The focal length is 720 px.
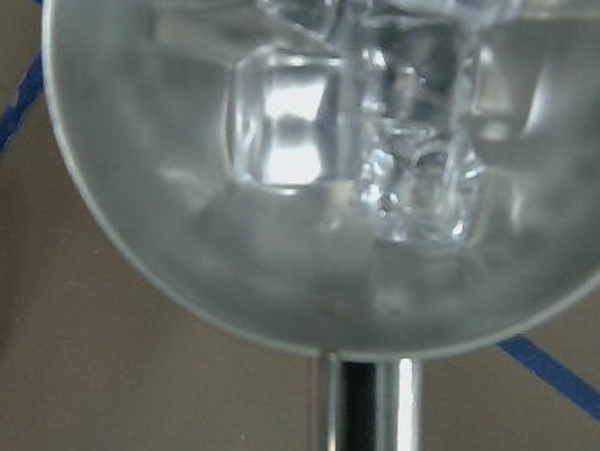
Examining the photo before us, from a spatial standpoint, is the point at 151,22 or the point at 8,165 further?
the point at 8,165

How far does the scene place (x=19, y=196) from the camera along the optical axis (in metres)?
0.320

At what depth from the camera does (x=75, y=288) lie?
32.3cm

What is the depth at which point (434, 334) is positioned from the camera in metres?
0.132

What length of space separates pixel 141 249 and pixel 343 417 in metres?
0.053

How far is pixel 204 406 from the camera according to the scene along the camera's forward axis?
32.3 cm

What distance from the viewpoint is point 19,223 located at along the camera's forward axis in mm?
322

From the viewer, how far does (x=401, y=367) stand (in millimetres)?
119

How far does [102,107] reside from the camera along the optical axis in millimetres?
152

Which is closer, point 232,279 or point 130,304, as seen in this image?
point 232,279

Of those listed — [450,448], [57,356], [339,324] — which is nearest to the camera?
[339,324]

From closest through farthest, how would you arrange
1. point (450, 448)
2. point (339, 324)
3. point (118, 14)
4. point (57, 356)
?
point (339, 324)
point (118, 14)
point (450, 448)
point (57, 356)

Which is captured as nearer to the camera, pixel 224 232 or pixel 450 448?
pixel 224 232

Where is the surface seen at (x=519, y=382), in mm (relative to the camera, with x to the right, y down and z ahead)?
(90, 65, 300)

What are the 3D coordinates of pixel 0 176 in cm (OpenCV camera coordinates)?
(-13.3, -2.2, 31.9)

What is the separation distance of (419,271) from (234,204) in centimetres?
4.2

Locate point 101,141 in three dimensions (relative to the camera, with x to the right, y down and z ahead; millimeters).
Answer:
(-41, -17, 150)

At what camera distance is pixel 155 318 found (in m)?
0.320

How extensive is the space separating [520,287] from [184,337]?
201 mm

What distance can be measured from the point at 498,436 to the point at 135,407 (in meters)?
0.159

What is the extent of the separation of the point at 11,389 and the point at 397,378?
0.270 meters

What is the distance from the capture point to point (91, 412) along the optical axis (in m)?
0.332

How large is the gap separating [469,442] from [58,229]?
0.655 feet
